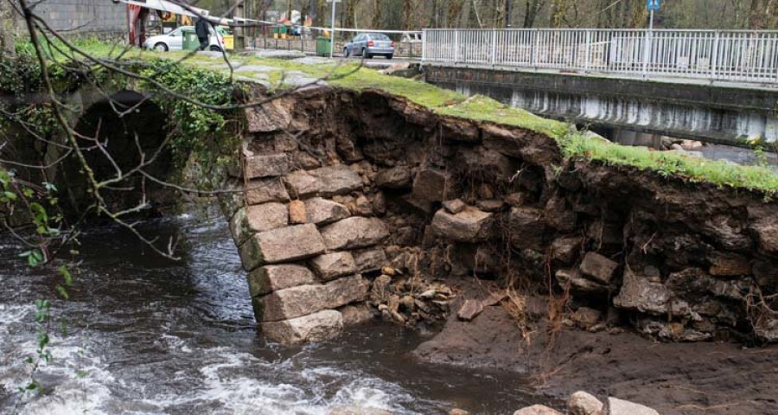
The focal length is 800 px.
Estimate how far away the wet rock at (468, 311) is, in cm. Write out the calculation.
Edges: (457, 310), (483, 310)
Physical size ≈ 29.7 cm
Apparent size = 483 - 457 = 26 px
Distance = focal length × physical size / apparent size = 800 × 29.7 / 26 = 913.8 cm
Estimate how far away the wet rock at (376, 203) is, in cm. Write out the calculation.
Edges: (375, 192), (381, 216)
Physical size ≈ 33.8 cm
Apparent size = √((381 - 375)² + (216 - 192)²) = 25 px
Distance = focal length × physical size / apparent size = 800 × 33.8 / 25 = 1081.6 cm
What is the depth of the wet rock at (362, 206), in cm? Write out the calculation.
Edges: (349, 205), (370, 205)
Physical size ≈ 27.8 cm
Apparent size = 370 - 349 = 21 px
Distance = focal length × physical size / apparent size = 800 × 27.8 / 21 = 1059.0 cm
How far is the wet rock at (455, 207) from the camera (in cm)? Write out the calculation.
Edges: (443, 208), (465, 203)
Physical size ≈ 27.6 cm
Apparent size = √((465 - 443)² + (208 - 203)²) = 23 px
Distance = focal length × physical size / apparent size = 800 × 27.6 / 23 = 960.0 cm
